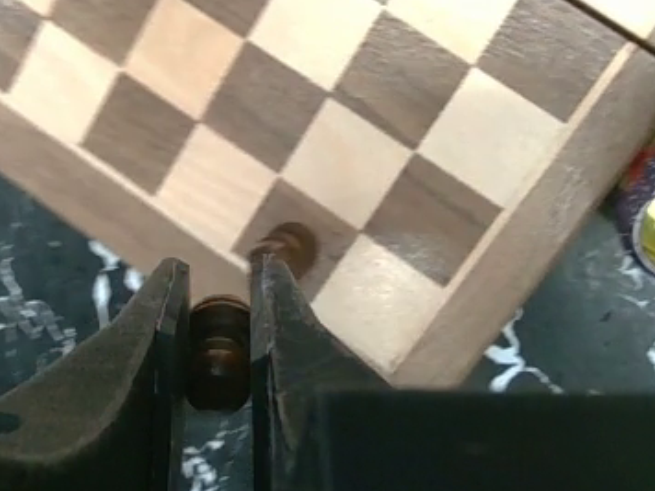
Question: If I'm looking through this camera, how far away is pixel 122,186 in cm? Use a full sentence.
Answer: From the look of it, pixel 122,186 is 25.8 cm from the camera.

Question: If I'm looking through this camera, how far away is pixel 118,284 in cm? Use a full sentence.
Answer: From the look of it, pixel 118,284 is 29.5 cm from the camera.

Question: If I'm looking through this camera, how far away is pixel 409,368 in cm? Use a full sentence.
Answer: From the look of it, pixel 409,368 is 25.6 cm from the camera.

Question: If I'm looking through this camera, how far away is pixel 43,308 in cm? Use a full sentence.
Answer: From the look of it, pixel 43,308 is 30.2 cm from the camera.

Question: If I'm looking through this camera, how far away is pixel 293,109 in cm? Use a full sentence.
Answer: From the look of it, pixel 293,109 is 24.2 cm from the camera.

